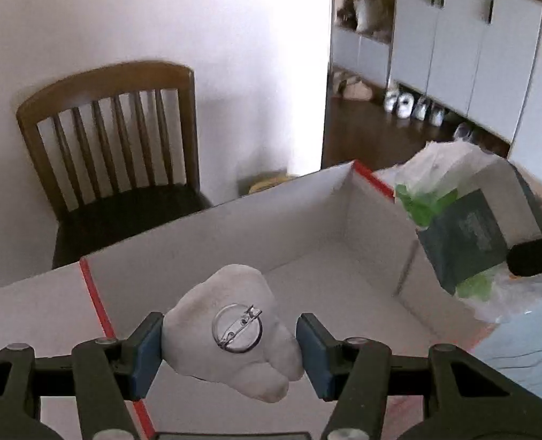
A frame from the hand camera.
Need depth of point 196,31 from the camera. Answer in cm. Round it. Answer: Looks like 96 cm.
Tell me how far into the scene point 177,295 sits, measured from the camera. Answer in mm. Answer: It's roughly 368 mm from the lens.
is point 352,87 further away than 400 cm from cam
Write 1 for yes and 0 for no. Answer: 0
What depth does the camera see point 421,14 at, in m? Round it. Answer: The camera is 2.06 m from point 421,14.
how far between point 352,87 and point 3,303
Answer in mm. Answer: Roughly 2586 mm in a straight line.
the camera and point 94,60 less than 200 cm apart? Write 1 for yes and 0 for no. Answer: 1
